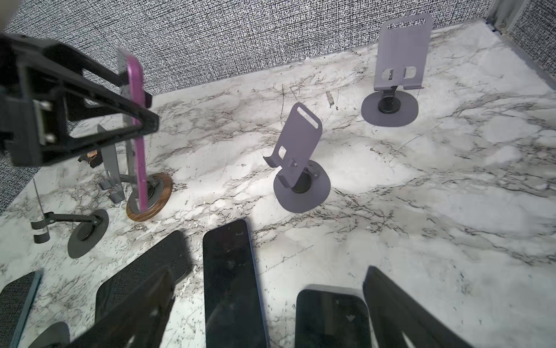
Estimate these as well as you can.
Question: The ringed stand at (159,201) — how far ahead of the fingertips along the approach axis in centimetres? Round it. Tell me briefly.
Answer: 23 centimetres or so.

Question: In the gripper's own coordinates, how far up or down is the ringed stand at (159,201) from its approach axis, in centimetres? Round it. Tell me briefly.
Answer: Move 12 centimetres down.

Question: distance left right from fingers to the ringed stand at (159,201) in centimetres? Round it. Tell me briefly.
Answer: That's 21 centimetres left.

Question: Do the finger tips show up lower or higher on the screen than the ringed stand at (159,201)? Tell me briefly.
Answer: The finger tips are lower in the picture.

